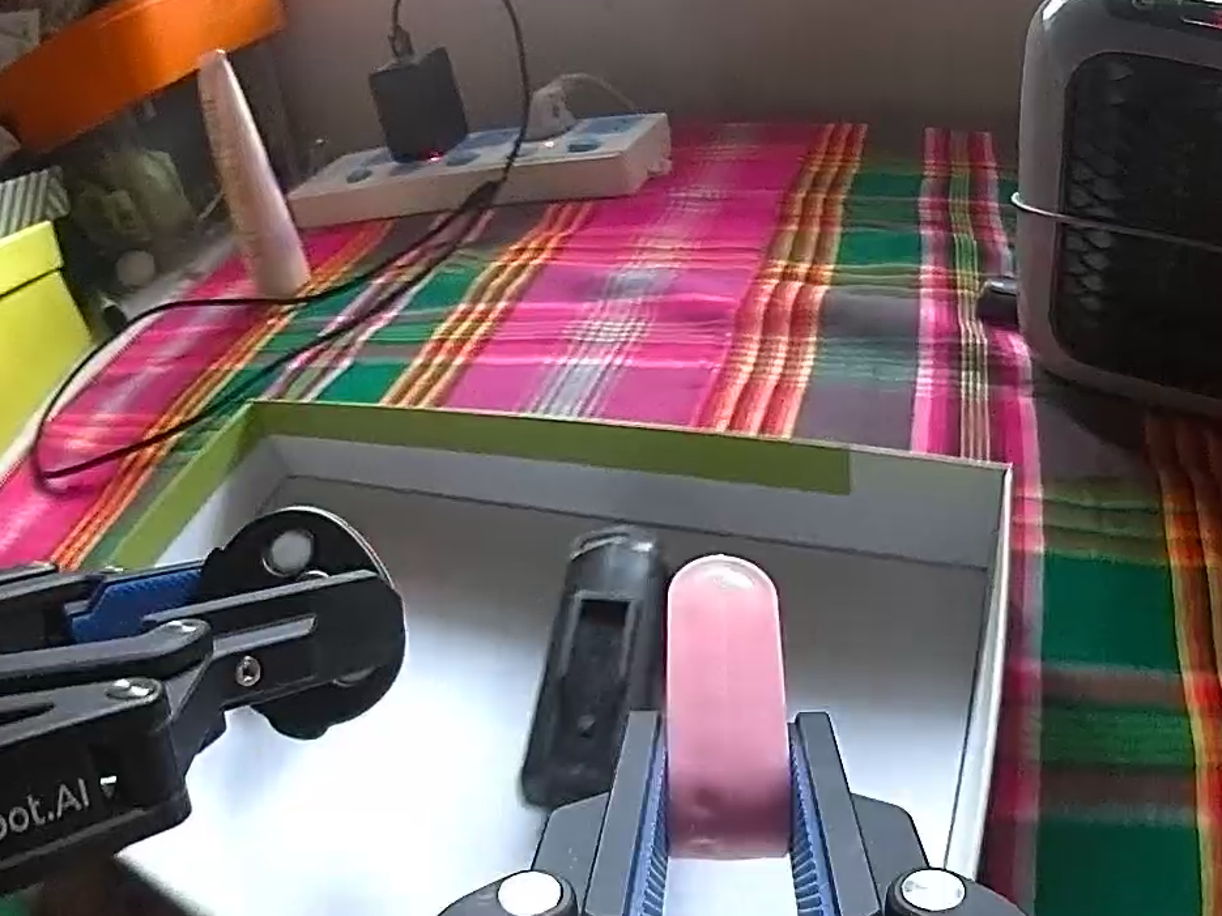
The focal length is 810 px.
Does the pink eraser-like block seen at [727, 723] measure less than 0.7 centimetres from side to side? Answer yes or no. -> No
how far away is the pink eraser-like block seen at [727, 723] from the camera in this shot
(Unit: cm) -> 11.5
